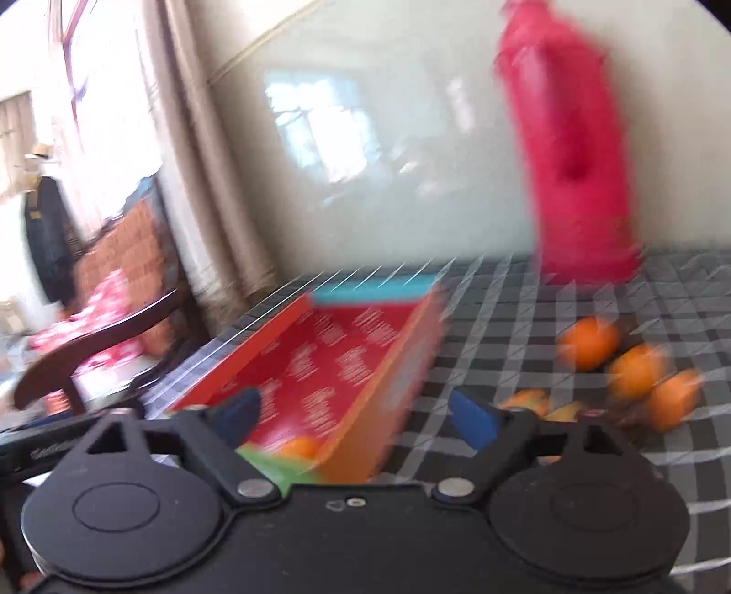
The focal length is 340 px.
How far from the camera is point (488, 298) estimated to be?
0.399 metres

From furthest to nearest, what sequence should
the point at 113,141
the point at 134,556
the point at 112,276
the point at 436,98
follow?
the point at 113,141 > the point at 112,276 > the point at 436,98 > the point at 134,556

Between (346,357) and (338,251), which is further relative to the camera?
(338,251)

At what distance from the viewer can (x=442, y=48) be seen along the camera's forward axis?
16.06 inches

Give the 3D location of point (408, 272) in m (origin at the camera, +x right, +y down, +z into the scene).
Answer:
(0.086, -0.063, 0.569)

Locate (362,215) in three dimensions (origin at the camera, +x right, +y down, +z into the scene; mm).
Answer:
(9, -179, 632)

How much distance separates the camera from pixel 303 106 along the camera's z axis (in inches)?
22.79

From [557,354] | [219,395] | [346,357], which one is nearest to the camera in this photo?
[557,354]

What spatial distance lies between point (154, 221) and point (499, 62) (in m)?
0.859

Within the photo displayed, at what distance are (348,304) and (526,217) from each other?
31.8 centimetres

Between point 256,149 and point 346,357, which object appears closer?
point 346,357

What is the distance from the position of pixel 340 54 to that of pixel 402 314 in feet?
1.605

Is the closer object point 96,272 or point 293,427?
point 293,427

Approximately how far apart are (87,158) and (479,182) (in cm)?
208.7

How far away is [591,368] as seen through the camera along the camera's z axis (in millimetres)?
222

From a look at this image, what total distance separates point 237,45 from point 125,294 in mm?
893

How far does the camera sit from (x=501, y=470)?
0.199ft

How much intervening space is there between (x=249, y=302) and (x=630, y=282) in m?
0.722

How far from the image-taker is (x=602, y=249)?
0.312m

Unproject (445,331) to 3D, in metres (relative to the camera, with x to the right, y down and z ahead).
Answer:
(0.096, 0.024, 0.364)

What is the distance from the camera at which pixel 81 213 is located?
140.8 centimetres

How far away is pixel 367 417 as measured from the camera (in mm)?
209

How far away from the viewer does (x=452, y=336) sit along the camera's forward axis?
35.2cm
